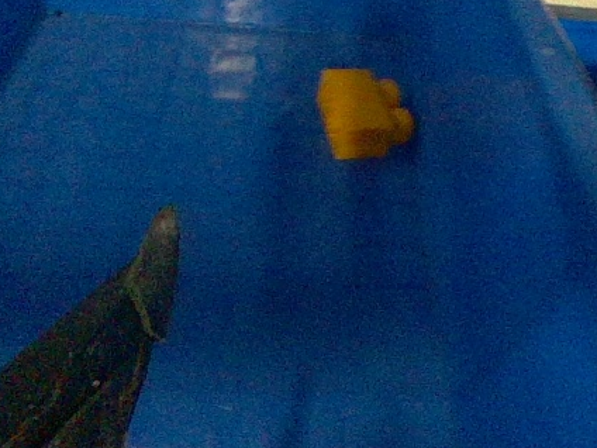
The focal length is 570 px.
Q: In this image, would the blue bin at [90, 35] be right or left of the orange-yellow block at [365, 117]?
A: Left.
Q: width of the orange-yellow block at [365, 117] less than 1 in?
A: No.
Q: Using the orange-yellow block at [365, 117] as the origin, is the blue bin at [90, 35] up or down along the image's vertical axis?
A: Up.
